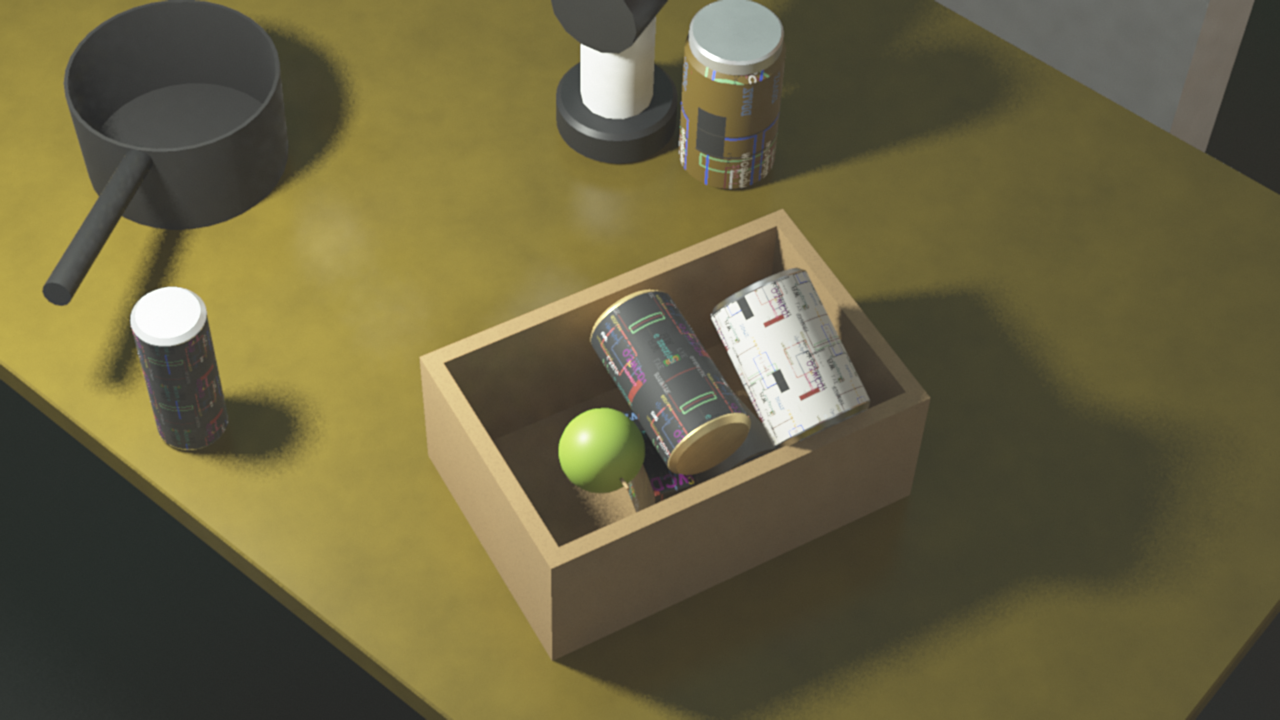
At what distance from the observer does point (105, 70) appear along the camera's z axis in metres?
1.839

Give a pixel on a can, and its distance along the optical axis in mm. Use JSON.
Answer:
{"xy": [180, 367], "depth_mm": 1588}

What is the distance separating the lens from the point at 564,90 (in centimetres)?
186.1

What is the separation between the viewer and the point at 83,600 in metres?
2.675

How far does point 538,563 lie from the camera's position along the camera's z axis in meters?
1.497

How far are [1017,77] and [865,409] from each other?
508 mm

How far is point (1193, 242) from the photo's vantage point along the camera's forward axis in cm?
182.1

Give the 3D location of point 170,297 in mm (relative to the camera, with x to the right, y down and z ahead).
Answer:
(-334, -44, 1588)

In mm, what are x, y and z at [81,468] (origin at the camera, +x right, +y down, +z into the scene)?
(-698, 136, 2793)

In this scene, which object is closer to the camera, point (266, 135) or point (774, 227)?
point (774, 227)

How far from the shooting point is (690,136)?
1.812 m

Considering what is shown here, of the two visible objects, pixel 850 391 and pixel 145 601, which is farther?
pixel 145 601

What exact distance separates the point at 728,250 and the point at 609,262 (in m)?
0.166

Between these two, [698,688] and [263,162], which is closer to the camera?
[698,688]

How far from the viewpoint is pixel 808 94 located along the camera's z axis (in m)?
1.914

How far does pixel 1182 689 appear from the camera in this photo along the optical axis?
1.566 m

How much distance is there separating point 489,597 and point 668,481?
15.6 centimetres

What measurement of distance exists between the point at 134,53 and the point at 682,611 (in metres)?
0.676
